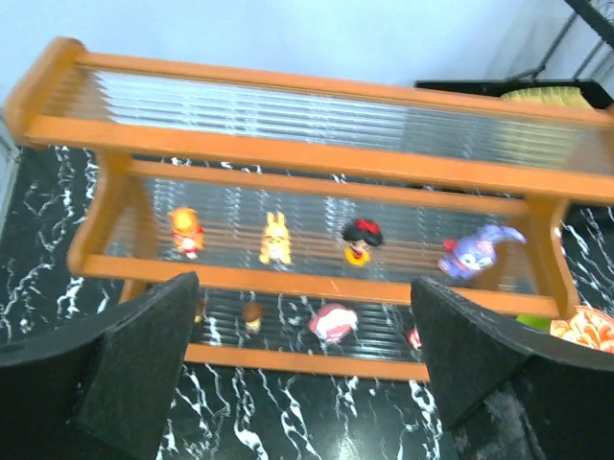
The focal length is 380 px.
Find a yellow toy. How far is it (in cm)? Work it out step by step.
Position in the image: (275, 237)
Opposite edges: (262, 238), (289, 238)
Size in the image = 289 − 262 = 27 px
Actual size ≈ 2.5 cm
Distance = focal length × actual size / size in the image = 380 × 2.5 / 27 = 35.2 cm
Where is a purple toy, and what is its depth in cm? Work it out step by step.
Position in the image: (472, 254)
Opposite edges: (475, 234), (487, 267)
Size in the image = √((487 − 475)² + (267 − 234)²) = 35 px
Actual size ≈ 3.4 cm
Distance = focal length × actual size / size in the image = 380 × 3.4 / 35 = 36.9 cm
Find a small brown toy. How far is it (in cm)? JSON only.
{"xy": [252, 310], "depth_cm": 43.4}
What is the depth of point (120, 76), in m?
0.31
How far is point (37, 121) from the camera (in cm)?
26.2
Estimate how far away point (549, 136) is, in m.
0.31
